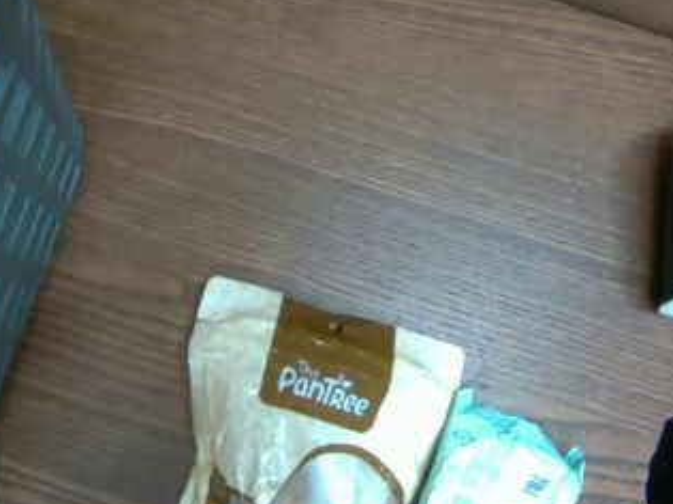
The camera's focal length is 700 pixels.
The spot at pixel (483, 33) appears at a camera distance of 44.9 cm.
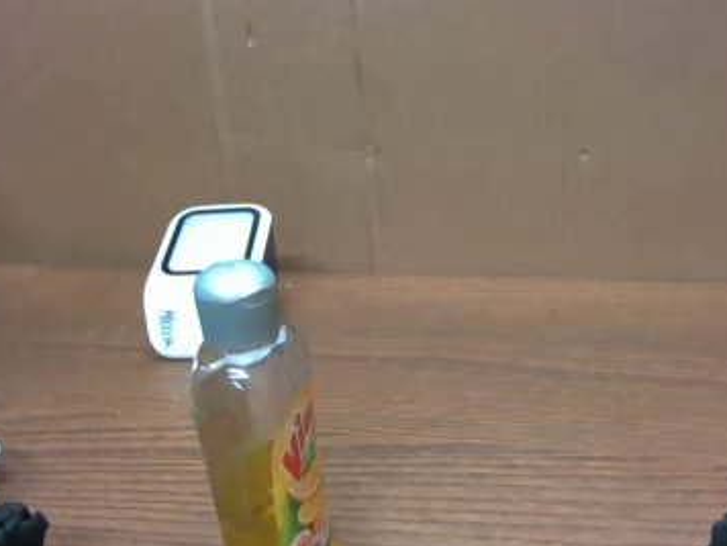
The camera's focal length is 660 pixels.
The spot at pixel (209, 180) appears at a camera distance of 66.7 cm.
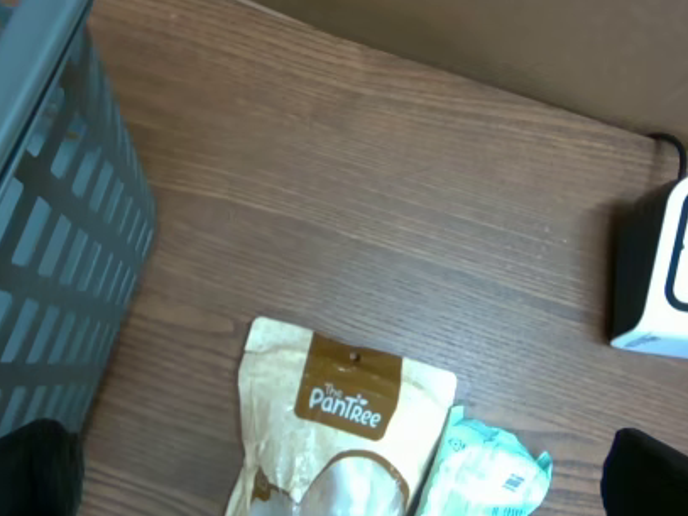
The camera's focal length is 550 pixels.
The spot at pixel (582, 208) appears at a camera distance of 44.5 cm.
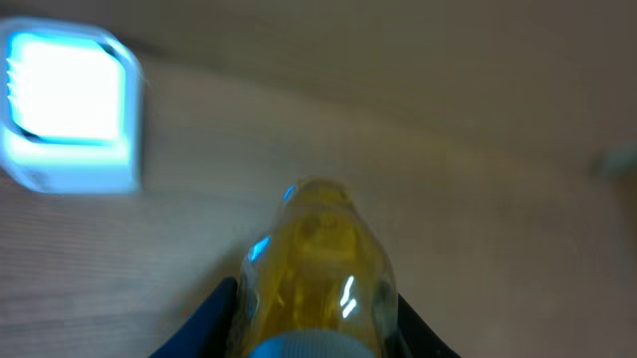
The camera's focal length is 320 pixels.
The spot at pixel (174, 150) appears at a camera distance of 35.1 cm.
